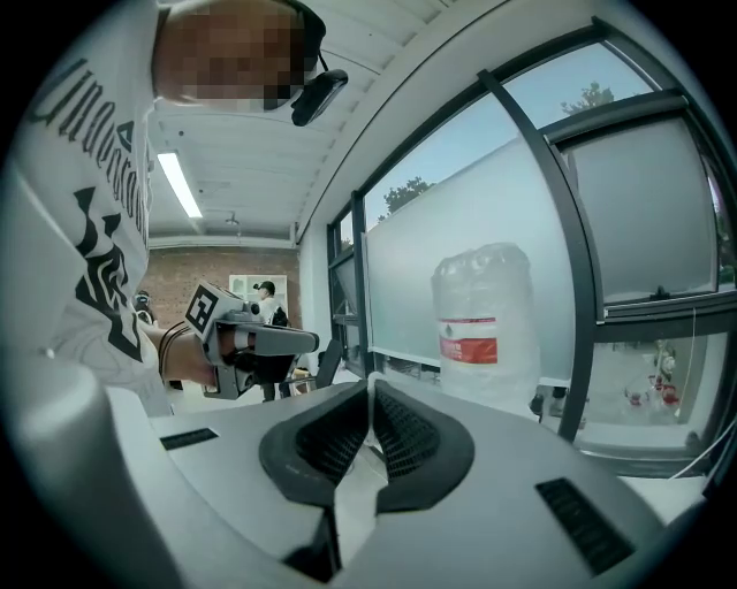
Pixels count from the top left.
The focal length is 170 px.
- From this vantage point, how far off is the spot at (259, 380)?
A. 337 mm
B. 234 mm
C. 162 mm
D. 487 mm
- B
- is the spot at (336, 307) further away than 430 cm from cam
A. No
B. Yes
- A
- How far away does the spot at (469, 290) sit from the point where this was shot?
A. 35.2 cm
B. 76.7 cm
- A
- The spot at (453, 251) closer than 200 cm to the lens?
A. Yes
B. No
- A
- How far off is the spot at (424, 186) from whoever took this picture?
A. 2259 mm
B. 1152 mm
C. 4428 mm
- B
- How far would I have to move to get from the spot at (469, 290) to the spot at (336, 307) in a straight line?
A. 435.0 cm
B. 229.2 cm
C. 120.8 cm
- B
